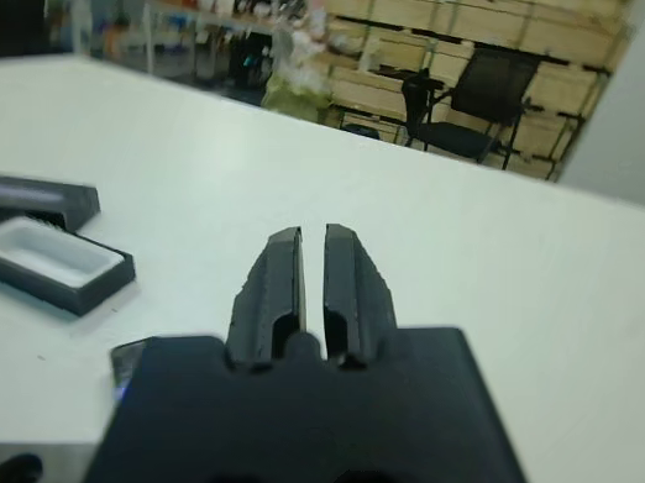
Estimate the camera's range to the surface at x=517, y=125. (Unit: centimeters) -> about 208.8cm
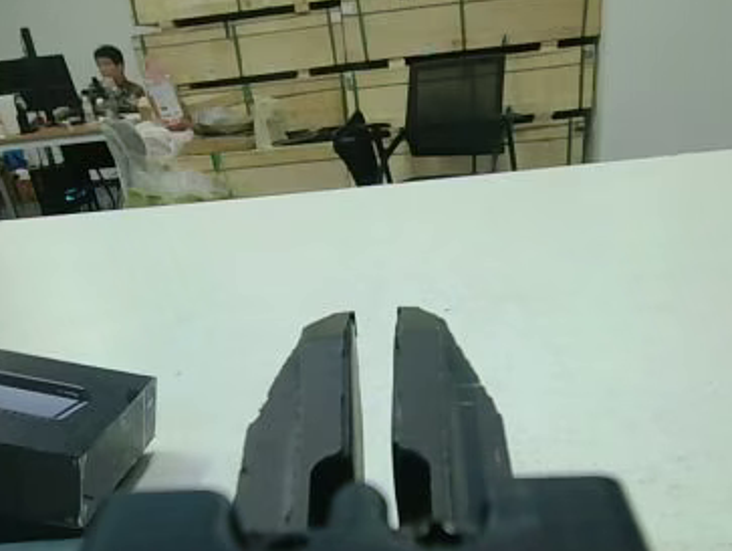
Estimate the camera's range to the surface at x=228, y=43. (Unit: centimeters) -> about 287.7cm
